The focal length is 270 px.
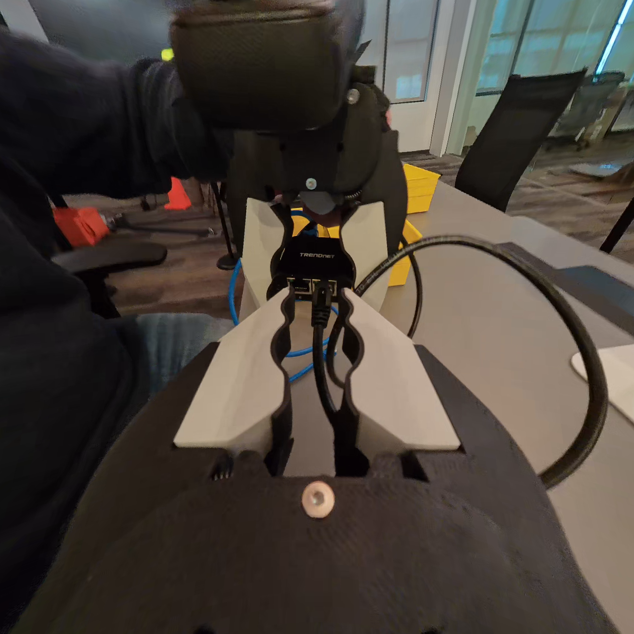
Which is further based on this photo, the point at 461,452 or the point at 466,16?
the point at 466,16

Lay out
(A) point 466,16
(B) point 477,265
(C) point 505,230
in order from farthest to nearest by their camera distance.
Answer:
(A) point 466,16 > (C) point 505,230 > (B) point 477,265

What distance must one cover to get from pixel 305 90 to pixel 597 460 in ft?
1.297

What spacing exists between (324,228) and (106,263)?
0.409 meters

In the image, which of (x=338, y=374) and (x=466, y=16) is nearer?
(x=338, y=374)

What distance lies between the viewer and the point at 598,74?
12.664 ft

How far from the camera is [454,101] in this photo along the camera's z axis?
411.4 cm

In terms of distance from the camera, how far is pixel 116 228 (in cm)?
292.1

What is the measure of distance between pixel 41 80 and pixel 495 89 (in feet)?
20.076

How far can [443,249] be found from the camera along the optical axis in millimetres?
621

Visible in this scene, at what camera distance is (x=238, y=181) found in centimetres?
15.9

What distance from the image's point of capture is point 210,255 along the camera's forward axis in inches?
88.83

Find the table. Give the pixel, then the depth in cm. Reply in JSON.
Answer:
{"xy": [480, 326], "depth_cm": 41.7}

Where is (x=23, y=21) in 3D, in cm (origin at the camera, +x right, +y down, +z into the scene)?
(-315.9, -318.3, 286.7)

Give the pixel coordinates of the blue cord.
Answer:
(232, 291)

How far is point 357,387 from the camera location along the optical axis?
0.254 ft

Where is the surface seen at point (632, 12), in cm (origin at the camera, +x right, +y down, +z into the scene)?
(456.3, -440.6, 385.1)

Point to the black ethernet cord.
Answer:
(577,326)

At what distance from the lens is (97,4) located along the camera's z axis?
2424 millimetres

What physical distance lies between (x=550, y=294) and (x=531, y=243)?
63.8 cm
